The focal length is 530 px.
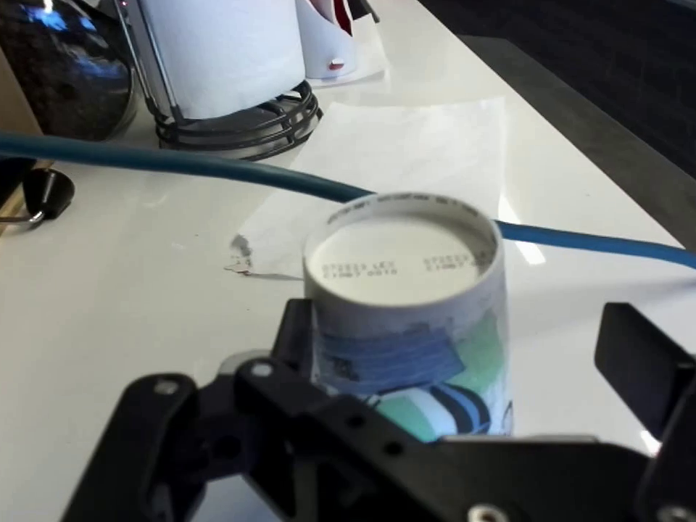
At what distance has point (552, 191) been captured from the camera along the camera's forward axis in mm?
395

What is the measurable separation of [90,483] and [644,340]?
0.126 meters

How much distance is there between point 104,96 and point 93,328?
1.035 feet

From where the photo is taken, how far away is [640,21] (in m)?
3.428

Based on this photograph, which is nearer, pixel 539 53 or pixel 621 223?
pixel 621 223

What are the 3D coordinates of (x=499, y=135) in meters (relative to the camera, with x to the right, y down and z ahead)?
(0.136, -0.112, 0.476)

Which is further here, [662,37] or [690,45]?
[662,37]

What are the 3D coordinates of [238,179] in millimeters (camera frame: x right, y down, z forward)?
(-44, -33, 213)

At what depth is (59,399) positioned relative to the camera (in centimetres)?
28.1

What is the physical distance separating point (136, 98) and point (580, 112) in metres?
2.582

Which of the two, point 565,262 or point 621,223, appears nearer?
point 565,262

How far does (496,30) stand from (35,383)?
168.68 inches

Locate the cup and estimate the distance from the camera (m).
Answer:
(404, 340), 0.140 m

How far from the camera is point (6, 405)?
0.928ft

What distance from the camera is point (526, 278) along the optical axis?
31.7cm

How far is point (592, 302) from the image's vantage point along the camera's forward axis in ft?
0.964

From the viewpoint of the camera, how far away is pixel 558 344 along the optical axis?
273 millimetres

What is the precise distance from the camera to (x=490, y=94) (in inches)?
22.09
